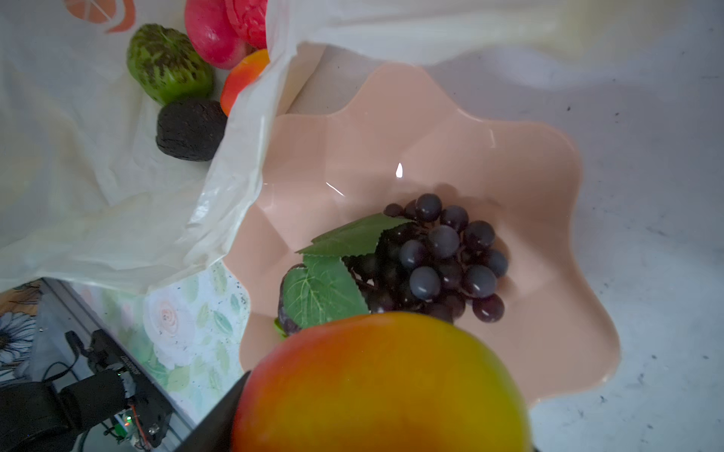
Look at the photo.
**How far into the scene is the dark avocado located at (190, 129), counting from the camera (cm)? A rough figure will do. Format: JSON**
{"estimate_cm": 25}

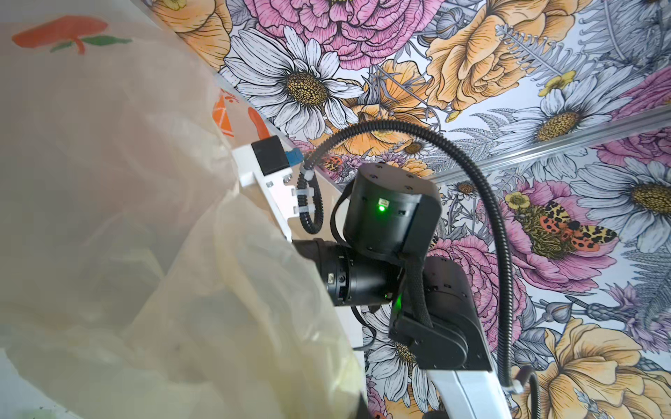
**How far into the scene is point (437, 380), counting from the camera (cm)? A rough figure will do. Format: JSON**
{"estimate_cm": 21}

